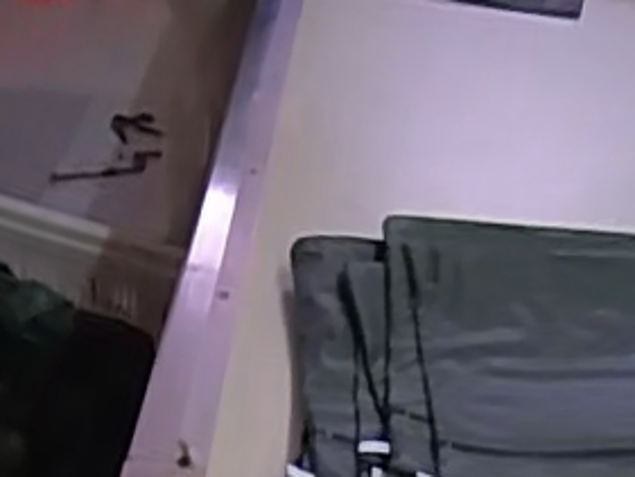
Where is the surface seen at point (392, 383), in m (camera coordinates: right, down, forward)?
(0.046, 0.092, 0.798)

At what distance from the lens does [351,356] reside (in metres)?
0.819

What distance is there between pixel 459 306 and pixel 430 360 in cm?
6.0

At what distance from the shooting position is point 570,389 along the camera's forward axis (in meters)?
0.803

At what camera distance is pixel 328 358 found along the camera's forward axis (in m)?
0.815

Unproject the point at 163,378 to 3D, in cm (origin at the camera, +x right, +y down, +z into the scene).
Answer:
(-17.5, 15.9, 141.1)

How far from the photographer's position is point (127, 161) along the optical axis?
2.485 m

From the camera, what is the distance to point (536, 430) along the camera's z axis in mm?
747

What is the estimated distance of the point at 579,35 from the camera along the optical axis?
1.433m

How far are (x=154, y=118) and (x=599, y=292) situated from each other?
1.711 metres

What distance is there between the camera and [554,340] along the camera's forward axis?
0.850 m

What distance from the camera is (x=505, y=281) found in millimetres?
899

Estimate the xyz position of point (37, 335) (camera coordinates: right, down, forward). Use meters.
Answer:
(-0.317, 0.110, 1.399)

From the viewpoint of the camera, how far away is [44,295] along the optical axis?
1424mm
